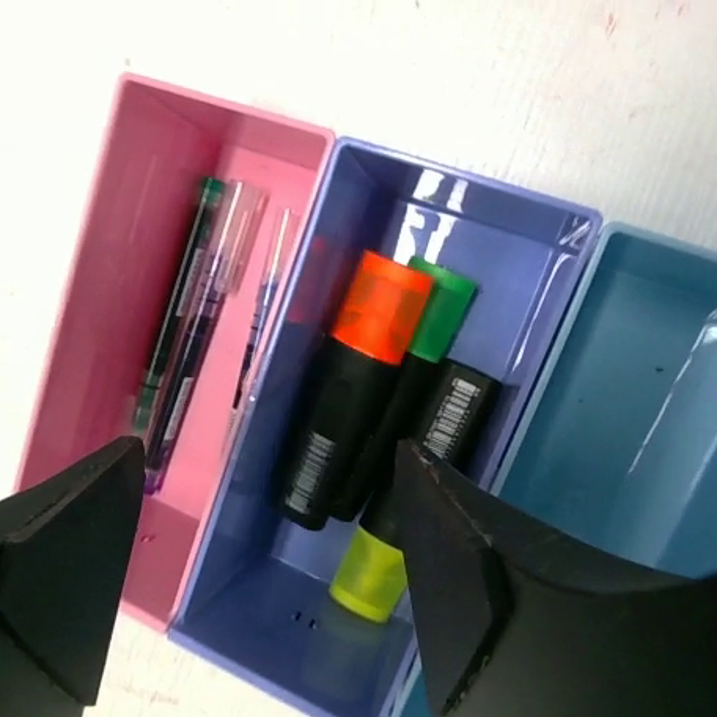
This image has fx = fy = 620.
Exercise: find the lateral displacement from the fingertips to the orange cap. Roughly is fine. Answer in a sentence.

I'd say 0.04 metres right.

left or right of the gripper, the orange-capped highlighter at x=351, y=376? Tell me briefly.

Easy: right.

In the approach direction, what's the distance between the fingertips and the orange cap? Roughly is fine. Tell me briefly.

Around 0.08 metres to go.

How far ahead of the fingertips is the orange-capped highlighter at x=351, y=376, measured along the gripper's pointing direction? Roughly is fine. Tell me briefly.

0.06 metres along the approach axis.

